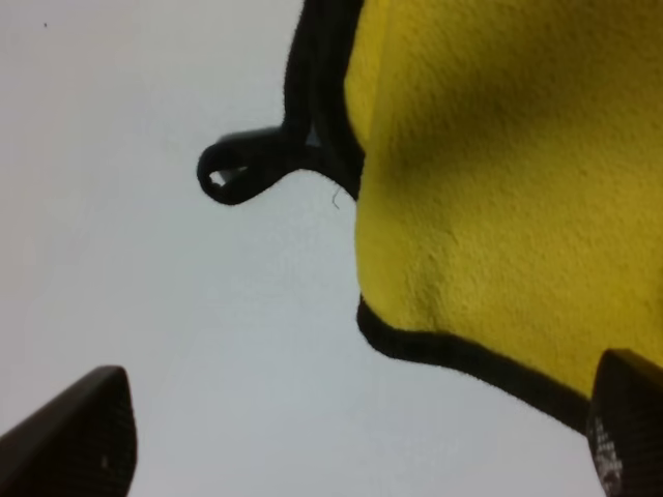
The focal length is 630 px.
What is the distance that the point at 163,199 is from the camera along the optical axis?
0.622ft

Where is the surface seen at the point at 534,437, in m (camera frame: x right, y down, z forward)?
(0.049, 0.047, 0.153)

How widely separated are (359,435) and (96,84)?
12.8 centimetres

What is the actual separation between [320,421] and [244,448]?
0.035 meters

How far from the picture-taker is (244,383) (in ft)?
0.637

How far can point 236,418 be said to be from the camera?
0.661ft

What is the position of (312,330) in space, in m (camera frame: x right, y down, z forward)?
(-0.005, 0.024, 0.174)

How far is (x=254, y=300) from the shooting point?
18.1 centimetres

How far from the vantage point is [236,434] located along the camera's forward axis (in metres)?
0.204

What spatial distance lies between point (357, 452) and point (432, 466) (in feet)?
0.074

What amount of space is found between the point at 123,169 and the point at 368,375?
97 millimetres

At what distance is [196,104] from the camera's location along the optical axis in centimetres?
17.1

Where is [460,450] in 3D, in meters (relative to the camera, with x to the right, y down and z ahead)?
(0.034, 0.054, 0.165)

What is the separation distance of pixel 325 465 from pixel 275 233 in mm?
73

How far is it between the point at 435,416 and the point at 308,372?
1.48 inches

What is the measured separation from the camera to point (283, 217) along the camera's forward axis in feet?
0.552

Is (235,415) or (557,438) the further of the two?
(235,415)

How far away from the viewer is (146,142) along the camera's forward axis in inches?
7.30

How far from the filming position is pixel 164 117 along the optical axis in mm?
179
